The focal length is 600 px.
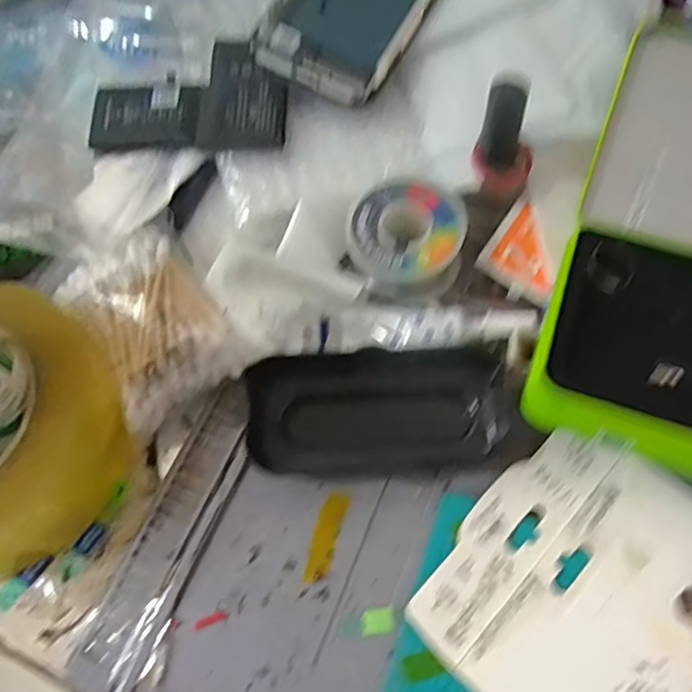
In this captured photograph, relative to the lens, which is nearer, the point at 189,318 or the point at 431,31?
the point at 189,318

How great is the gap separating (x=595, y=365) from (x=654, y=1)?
0.218m

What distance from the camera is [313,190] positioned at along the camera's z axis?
0.288 m

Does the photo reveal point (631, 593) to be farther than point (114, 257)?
No

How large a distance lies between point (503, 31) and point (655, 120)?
0.091 meters

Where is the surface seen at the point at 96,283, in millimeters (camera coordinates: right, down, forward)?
(-110, -27, 279)

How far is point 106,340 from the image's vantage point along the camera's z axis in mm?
268

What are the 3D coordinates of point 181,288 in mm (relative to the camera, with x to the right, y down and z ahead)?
(-74, -26, 284)

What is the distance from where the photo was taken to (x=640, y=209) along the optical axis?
0.930 ft

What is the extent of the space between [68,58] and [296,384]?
0.220m

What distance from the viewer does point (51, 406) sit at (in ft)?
0.818

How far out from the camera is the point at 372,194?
28.6 cm

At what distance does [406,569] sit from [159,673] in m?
0.104

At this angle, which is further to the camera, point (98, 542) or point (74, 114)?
point (74, 114)

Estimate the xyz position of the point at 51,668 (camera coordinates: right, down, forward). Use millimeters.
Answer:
(-117, 129, 242)

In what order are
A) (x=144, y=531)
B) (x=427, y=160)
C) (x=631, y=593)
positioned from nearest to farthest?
(x=631, y=593)
(x=144, y=531)
(x=427, y=160)

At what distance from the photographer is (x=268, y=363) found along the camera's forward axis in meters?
0.259

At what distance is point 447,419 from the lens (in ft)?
0.869

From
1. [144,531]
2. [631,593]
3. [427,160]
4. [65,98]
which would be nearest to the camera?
[631,593]

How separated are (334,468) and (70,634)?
0.126 metres

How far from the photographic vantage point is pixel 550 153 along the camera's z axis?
295 millimetres

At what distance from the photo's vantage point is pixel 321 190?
0.288m

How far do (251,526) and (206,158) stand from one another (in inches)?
6.95
